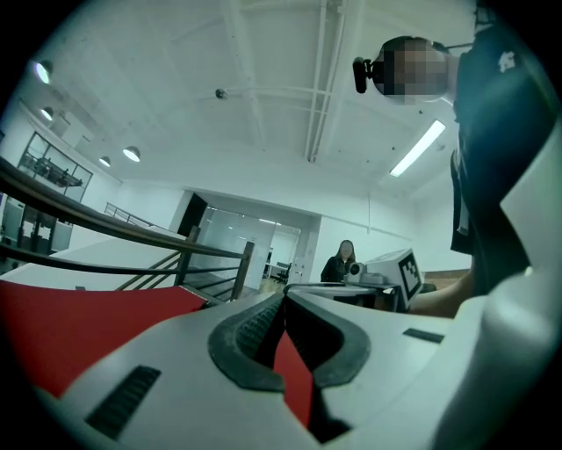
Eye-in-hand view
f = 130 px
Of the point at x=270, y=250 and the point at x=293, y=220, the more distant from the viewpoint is the point at x=270, y=250.
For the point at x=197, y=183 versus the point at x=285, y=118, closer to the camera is the point at x=285, y=118.
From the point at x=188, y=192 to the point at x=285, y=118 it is 3.36 meters.
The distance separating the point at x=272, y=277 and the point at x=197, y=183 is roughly 4.58 meters.
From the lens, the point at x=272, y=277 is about 5.54 meters away.
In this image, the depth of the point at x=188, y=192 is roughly 3.47 meters.
